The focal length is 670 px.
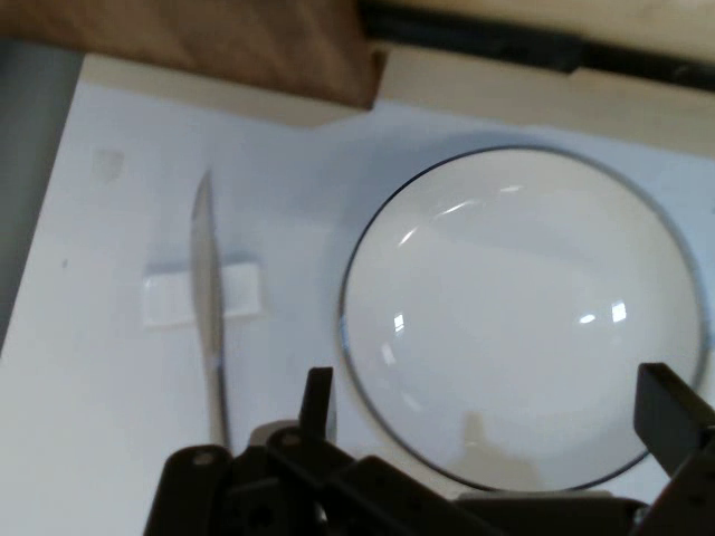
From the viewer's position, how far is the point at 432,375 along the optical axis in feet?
1.244

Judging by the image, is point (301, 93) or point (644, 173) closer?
point (644, 173)

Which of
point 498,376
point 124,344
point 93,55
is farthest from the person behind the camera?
point 93,55

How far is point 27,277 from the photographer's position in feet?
1.427

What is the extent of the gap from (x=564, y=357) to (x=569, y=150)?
0.397 feet

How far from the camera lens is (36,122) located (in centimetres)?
46.0

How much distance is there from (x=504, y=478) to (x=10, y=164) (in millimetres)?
372

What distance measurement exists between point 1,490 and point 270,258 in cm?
21.3

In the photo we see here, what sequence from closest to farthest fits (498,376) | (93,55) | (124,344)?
(498,376) < (124,344) < (93,55)

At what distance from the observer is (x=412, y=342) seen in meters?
0.384

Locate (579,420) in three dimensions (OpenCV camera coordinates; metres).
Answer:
(0.118, 0.082, 0.363)

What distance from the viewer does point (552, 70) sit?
0.343 meters

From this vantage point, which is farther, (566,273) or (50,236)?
(50,236)

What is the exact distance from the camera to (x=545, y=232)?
1.257 ft

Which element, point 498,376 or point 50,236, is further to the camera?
point 50,236

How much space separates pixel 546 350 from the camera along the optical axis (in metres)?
0.373

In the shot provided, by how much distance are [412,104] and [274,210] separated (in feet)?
0.353

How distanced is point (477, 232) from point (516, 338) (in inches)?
2.53

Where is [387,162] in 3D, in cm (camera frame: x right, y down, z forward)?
(1.8, -6.4, 41.2)

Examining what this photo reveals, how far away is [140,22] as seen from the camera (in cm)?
38.4

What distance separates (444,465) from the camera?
362 millimetres

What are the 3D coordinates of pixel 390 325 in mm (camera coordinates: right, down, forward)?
(18, 33, 384)

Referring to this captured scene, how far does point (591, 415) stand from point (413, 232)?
138 millimetres
